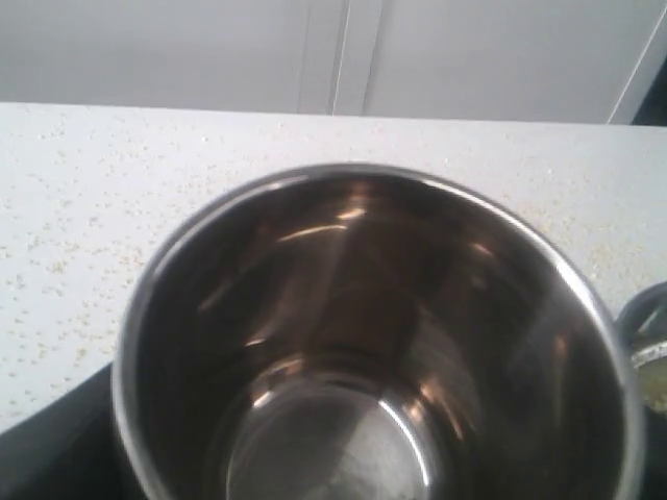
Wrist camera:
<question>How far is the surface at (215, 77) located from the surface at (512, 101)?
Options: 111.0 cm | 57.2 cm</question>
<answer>57.2 cm</answer>
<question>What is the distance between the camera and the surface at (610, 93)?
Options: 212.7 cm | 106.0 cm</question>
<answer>106.0 cm</answer>
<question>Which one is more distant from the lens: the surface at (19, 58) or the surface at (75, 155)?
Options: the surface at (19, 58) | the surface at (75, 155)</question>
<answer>the surface at (19, 58)</answer>
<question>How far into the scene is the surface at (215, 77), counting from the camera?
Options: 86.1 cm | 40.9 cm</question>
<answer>86.1 cm</answer>
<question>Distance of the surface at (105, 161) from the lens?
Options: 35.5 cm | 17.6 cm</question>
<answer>35.5 cm</answer>
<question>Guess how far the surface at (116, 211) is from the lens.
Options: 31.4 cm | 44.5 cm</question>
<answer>31.4 cm</answer>
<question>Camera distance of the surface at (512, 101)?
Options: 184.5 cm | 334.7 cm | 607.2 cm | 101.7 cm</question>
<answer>101.7 cm</answer>
